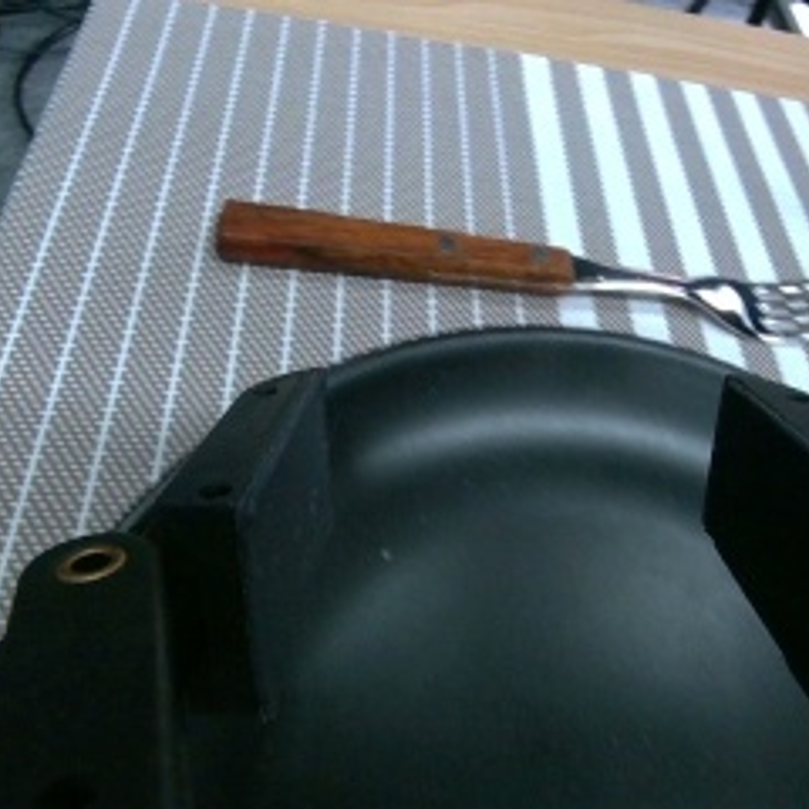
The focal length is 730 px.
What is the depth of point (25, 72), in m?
1.102
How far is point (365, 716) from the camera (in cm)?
13.7
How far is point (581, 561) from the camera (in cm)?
16.3
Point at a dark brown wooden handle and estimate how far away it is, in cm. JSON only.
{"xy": [267, 234], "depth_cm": 19.4}
